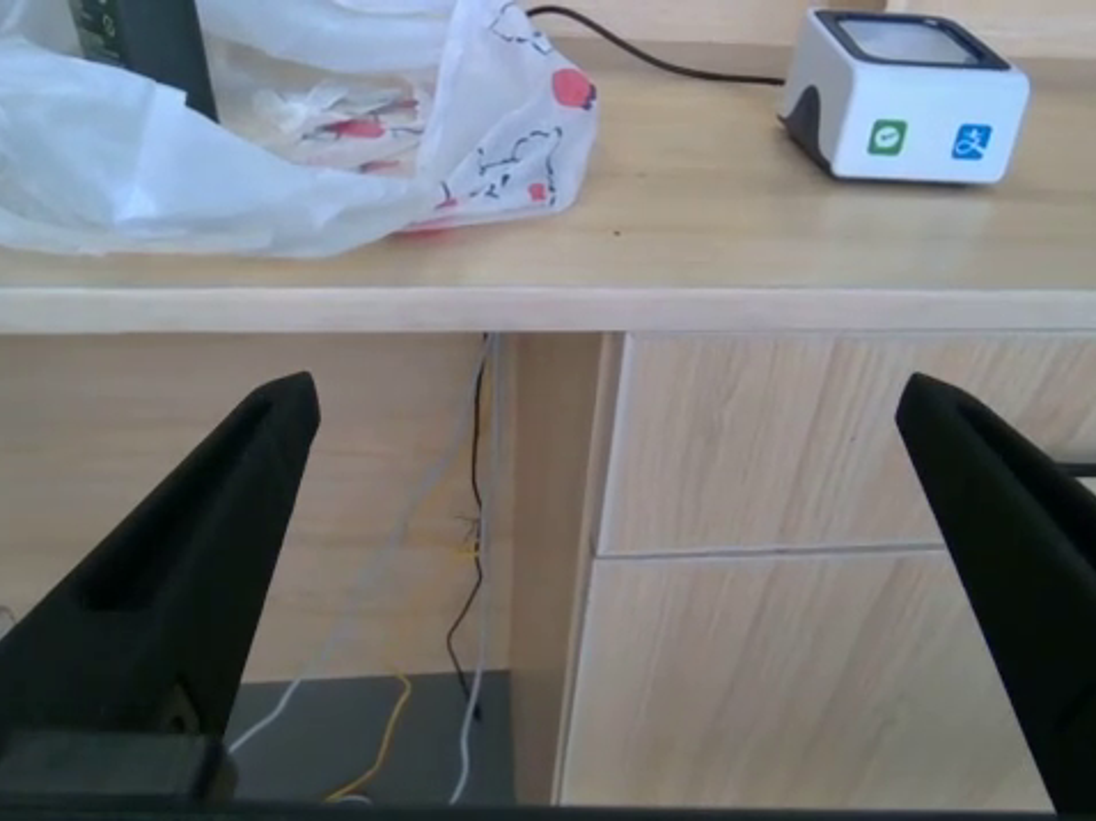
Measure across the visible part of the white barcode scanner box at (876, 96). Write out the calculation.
True size ≈ 12.4 cm
Edge pixels: (786, 92), (1026, 103)
Apparent size = √((1026 − 786)² + (103 − 92)²) = 240 px
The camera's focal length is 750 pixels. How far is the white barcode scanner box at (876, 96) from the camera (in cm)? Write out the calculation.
Depth = focal length × true size / apparent size = 750 × 12.4 / 240 = 38.8 cm
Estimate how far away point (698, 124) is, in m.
0.443
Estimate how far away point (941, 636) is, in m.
0.462
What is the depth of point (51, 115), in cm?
21.1
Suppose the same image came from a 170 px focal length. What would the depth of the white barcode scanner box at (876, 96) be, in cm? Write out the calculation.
Depth = focal length × true size / apparent size = 170 × 12.4 / 240 = 8.8 cm
